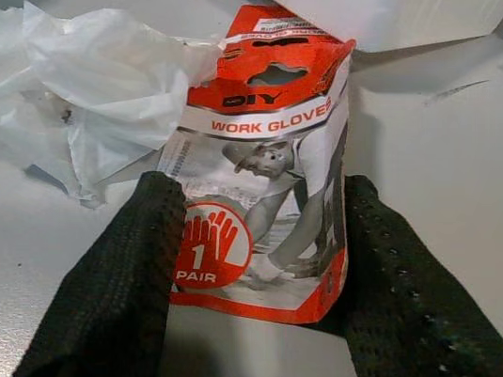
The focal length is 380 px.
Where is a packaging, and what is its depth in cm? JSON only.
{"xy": [255, 149], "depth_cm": 10.9}
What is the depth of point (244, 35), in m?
0.158
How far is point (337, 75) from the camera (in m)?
0.115
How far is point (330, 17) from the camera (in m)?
0.138
